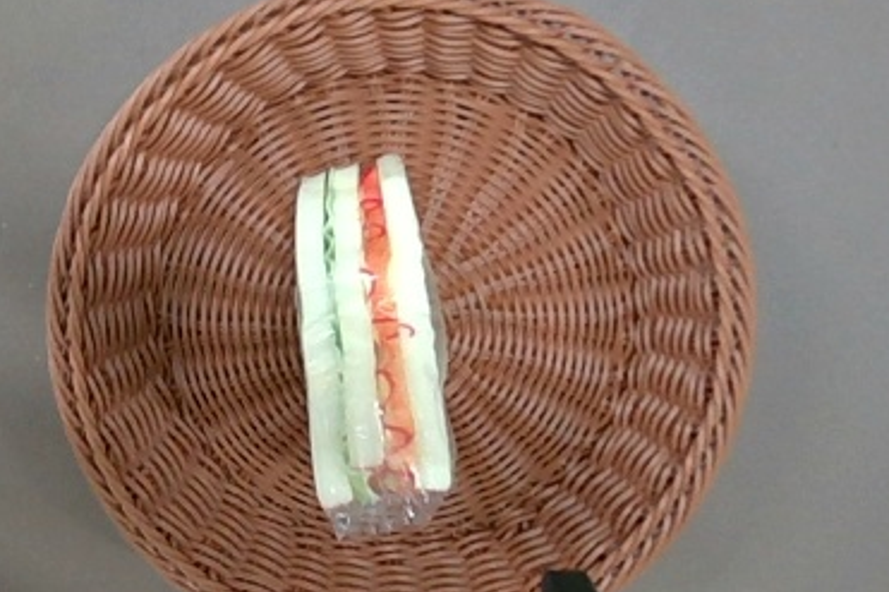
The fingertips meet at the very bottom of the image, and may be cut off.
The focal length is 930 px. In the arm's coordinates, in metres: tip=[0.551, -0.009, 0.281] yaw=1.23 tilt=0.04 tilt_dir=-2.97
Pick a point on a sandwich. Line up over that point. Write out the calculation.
Sandwich: at (377, 334)
Where the gripper would land: (316, 364)
Offset right in the picture: about 0.023 m
Offset up in the picture: about 0.011 m
Picture right, in the arm's axes = (cos(yaw), sin(yaw)) = (cos(1.23), sin(1.23)) = (0.334, 0.942)
Picture up, in the arm's axes = (-sin(yaw), cos(yaw)) = (-0.942, 0.334)
Move = offset right * picture right + offset up * picture up = 0.023 * (0.334, 0.942) + 0.011 * (-0.942, 0.334) = (-0.003, 0.025) m
Goal = tip + move = (0.551, -0.009) + (-0.003, 0.025) = (0.548, 0.016) m
Distance to move = sqrt((-0.003)^2 + 0.025^2) = 0.025 m
Already lined up (within 0.02 m)? 0.025 >= 0.02, so no
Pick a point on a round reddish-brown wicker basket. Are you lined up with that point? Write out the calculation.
Round reddish-brown wicker basket: at (168, 415)
Where the gripper would land: (316, 364)
Offset right in the picture: about -0.072 m
Offset up in the picture: about -0.042 m
Picture right, in the arm's axes = (cos(yaw), sin(yaw)) = (cos(1.23), sin(1.23)) = (0.334, 0.942)
Picture up, in the arm's axes = (-sin(yaw), cos(yaw)) = (-0.942, 0.334)
Move = offset right * picture right + offset up * picture up = -0.072 * (0.334, 0.942) + (-0.042) * (-0.942, 0.334) = (0.016, -0.082) m
Goal = tip + move = (0.551, -0.009) + (0.016, -0.082) = (0.567, -0.091) m
Distance to move = sqrt(0.016^2 + (-0.082)^2) = 0.084 m
Lined up (within 0.02 m)? 0.084 >= 0.02, so no
